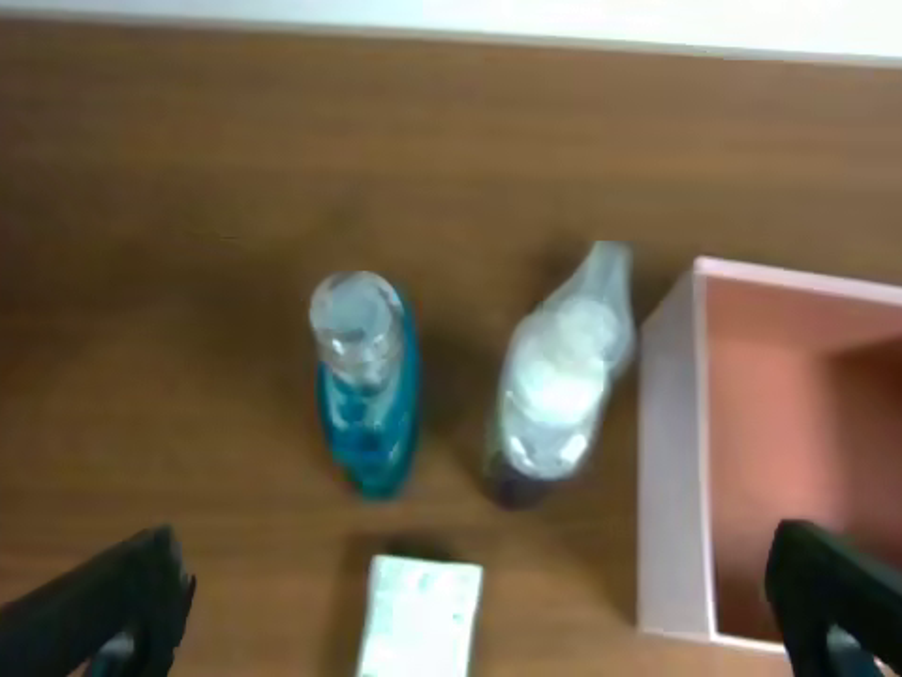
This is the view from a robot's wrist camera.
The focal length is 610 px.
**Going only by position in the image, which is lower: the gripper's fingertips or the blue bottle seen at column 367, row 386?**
The gripper's fingertips.

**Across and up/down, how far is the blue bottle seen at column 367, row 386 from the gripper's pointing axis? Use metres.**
0.045 m to the left, 0.046 m down.

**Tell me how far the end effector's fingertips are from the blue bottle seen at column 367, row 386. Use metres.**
Approximately 0.145 m.

